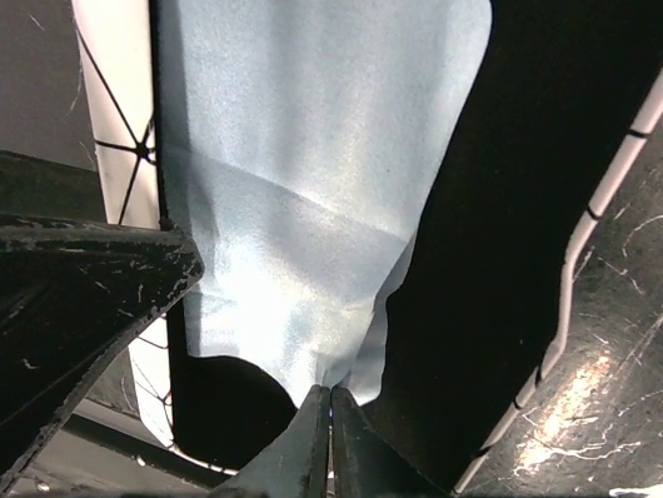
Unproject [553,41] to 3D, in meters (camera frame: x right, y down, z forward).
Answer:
(0.039, -0.037, 0.088)

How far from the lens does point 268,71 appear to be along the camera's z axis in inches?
3.91

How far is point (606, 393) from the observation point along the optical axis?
14.1cm

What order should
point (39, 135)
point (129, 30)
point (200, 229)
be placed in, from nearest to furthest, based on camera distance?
point (129, 30) → point (200, 229) → point (39, 135)

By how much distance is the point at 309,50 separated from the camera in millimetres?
96

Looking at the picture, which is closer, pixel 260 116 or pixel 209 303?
pixel 260 116

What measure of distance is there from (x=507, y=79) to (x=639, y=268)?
60 mm

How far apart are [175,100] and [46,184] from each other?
0.100 feet

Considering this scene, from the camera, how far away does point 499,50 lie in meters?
0.091

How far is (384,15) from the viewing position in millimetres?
89

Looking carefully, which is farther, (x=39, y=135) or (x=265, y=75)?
(x=39, y=135)

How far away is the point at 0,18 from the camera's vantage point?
130 mm

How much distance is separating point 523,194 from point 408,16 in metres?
0.042

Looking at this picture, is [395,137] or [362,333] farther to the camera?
[362,333]

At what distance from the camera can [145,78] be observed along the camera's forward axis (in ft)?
0.298

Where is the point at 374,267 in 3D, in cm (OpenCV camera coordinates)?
(1.0, 0.4, 11.7)

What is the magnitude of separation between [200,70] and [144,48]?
1.3cm

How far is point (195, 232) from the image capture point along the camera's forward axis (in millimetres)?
114

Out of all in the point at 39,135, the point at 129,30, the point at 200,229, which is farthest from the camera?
the point at 39,135

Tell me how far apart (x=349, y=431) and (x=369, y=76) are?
6.5 cm

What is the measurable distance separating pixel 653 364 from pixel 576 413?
0.029 meters

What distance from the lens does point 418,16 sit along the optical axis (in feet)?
0.290

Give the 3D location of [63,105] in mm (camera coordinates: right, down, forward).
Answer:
(-77, -41, 142)
